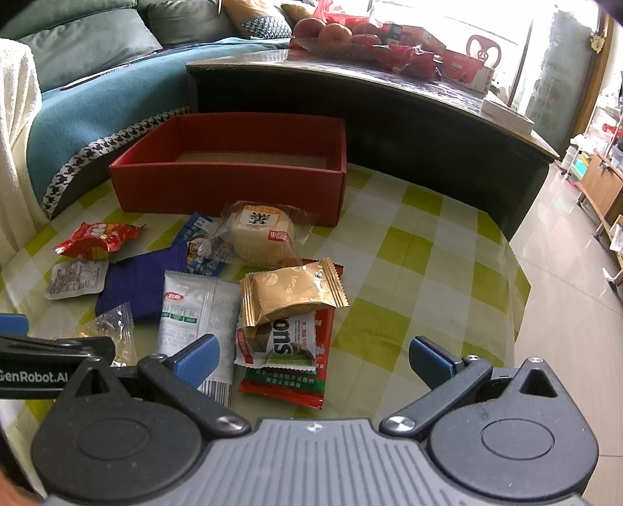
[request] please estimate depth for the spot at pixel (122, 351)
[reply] 20.4 centimeters
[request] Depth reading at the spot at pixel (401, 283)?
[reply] 27.2 centimeters
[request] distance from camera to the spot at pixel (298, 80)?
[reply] 36.4 centimeters
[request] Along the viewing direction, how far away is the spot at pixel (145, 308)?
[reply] 22.1 centimeters
